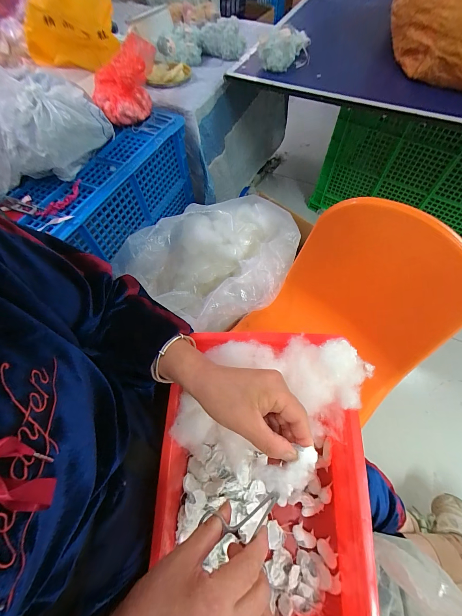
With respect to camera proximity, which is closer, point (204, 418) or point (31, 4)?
point (204, 418)

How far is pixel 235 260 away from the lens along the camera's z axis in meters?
0.724

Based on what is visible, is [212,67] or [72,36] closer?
[72,36]

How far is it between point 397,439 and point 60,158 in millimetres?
1128

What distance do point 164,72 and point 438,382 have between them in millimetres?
1206

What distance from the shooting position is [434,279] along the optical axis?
42.2cm

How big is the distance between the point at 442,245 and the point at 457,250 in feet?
0.063

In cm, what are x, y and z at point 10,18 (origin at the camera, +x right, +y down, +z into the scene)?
(-58.1, -76.2, 70.0)

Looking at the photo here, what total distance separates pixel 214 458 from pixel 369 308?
1.334ft

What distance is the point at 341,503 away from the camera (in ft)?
1.218

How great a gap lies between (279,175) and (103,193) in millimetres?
1050

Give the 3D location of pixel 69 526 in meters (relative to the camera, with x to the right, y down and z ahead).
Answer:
(-0.151, 0.205, 0.249)

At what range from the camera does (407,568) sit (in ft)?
1.132

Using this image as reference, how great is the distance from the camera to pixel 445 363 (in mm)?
860

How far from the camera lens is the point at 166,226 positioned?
0.605 meters

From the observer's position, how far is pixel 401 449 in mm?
807

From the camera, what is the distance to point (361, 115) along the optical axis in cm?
85.4

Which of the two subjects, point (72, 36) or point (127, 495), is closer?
point (127, 495)

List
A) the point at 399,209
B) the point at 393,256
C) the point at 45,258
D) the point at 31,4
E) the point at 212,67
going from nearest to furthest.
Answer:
the point at 45,258, the point at 399,209, the point at 393,256, the point at 31,4, the point at 212,67

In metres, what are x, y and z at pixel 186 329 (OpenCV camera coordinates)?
(-0.063, 0.030, 0.377)

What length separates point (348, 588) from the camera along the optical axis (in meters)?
0.336

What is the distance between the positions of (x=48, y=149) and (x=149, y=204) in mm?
232

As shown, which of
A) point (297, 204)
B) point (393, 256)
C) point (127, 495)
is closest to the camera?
point (127, 495)
